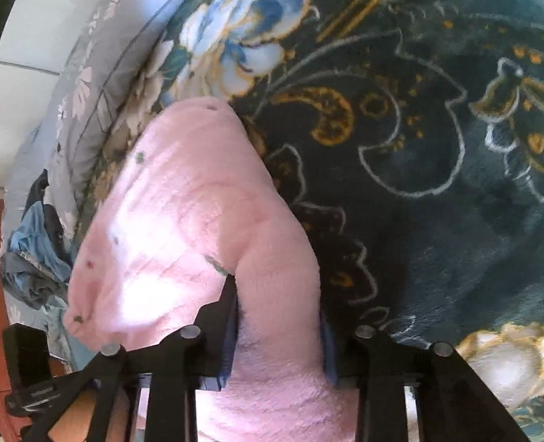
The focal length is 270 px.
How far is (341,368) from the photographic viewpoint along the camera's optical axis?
0.073 m

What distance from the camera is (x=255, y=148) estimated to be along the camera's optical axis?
0.198 metres

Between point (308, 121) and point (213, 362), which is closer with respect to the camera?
point (213, 362)

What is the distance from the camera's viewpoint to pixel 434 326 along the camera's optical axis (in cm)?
12.7

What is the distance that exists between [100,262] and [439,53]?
0.311 metres

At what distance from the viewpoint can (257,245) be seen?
119 millimetres

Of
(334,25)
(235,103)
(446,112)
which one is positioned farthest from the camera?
(235,103)

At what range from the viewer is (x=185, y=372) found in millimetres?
65

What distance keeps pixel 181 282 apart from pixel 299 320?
72mm

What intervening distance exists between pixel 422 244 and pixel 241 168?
0.366 feet

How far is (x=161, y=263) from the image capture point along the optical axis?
0.152 m

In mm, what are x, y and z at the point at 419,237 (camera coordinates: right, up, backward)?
(83, -10, -135)

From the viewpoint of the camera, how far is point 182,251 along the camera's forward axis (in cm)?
14.1

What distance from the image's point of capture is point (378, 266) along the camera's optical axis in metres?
0.147

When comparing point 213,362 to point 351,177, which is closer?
point 213,362

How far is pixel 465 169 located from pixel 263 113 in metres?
0.149

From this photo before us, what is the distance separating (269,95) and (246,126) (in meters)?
0.032

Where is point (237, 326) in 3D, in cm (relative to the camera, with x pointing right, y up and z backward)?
(-1.4, -4.3, -10.3)

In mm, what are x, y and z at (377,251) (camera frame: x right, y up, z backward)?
(62, -18, -148)

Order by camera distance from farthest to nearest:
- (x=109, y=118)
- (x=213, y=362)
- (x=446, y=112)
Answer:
(x=109, y=118) → (x=446, y=112) → (x=213, y=362)

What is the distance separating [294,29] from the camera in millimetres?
178

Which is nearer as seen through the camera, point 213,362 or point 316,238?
point 213,362

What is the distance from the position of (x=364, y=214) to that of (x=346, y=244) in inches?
0.86
